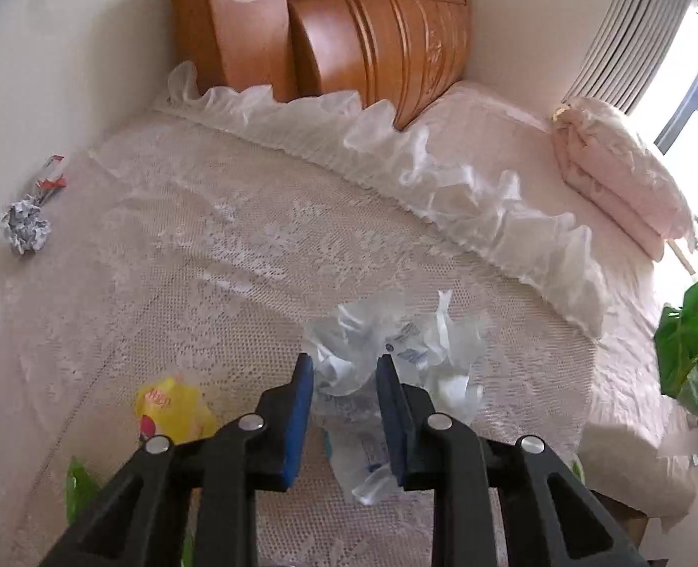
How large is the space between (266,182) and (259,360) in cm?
13.9

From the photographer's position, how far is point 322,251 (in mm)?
198

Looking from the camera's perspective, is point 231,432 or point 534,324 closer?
point 231,432

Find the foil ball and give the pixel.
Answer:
(26, 225)

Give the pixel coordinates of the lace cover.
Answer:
[228, 267]

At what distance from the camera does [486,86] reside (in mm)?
1266

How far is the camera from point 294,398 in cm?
9.0

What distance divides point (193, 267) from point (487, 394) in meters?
0.201

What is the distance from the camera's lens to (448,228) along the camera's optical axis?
21.5cm

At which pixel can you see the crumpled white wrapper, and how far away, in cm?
(439, 364), 13.3 cm

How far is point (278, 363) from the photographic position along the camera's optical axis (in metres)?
0.159

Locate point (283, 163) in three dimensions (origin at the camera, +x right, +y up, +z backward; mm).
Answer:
(-54, 101, -240)

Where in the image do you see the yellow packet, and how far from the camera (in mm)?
(175, 407), 111 mm

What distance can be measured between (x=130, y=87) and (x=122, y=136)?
0.258ft

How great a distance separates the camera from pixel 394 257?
0.201 m

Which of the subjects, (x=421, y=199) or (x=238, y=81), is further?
(x=238, y=81)

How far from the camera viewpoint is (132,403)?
0.133 m

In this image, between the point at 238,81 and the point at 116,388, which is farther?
the point at 238,81

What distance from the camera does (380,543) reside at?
0.115 m

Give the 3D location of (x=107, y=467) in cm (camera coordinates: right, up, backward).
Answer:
(-13.9, -10.4, -11.0)

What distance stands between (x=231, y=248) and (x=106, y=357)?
111 mm
